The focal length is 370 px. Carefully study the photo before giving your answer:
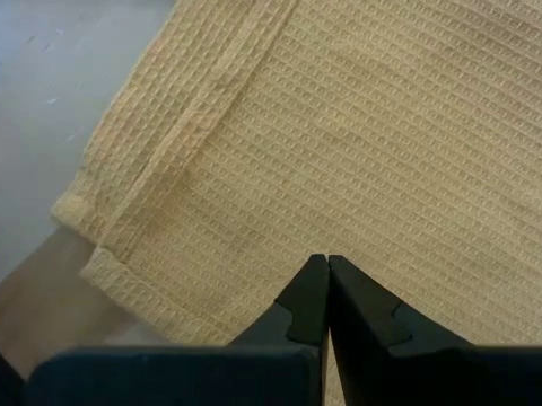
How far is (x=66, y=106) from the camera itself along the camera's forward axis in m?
0.147

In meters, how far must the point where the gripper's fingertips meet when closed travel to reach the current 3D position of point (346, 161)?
0.049

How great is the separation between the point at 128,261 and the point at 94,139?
49 millimetres

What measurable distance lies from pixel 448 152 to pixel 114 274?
138 mm

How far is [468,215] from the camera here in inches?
5.30

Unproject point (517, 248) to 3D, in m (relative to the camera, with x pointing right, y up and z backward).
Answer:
(0.095, -0.018, -0.134)

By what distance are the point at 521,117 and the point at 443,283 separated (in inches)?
2.75

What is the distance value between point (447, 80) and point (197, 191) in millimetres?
104

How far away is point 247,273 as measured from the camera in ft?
0.470

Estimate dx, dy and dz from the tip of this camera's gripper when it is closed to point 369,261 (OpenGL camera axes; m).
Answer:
(0.021, -0.002, -0.030)

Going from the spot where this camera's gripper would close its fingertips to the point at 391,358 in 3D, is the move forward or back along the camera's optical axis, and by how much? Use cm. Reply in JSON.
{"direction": "back", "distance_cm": 5.4}

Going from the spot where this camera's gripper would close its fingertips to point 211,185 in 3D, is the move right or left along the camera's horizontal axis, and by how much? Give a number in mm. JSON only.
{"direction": "left", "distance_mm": 40}

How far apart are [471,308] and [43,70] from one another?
0.191 m

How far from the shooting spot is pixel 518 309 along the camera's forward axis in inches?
5.29

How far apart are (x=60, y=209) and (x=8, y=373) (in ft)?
0.227

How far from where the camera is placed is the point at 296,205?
0.141 meters

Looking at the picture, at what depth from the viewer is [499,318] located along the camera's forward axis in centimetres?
13.5

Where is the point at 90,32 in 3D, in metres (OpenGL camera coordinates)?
(-0.069, 0.066, -0.145)

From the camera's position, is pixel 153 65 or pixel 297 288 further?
pixel 153 65

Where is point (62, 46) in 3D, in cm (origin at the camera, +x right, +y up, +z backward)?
(-8.1, 6.1, -14.7)

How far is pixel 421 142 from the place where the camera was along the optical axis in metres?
0.135

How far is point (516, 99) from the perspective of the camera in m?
0.132

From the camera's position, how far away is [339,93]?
138 millimetres

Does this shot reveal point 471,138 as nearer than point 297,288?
No
